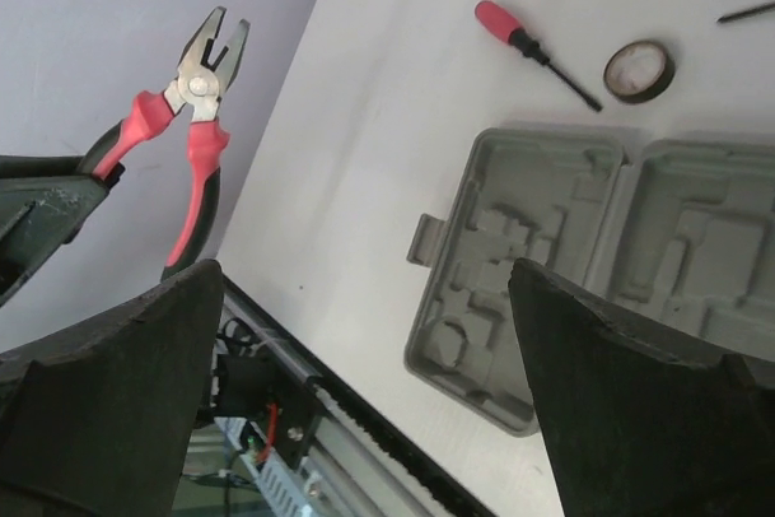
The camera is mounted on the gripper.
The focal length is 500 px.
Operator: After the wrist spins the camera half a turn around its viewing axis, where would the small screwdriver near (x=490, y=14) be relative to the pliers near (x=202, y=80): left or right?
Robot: left
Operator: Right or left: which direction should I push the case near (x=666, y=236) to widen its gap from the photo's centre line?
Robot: right
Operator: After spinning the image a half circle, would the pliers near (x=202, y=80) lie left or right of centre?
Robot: right
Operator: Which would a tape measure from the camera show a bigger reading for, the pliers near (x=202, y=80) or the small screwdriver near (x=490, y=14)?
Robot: the small screwdriver
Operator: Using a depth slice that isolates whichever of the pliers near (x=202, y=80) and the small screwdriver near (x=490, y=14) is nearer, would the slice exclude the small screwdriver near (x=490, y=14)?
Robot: yes
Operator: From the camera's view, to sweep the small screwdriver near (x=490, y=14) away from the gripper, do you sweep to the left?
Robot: no
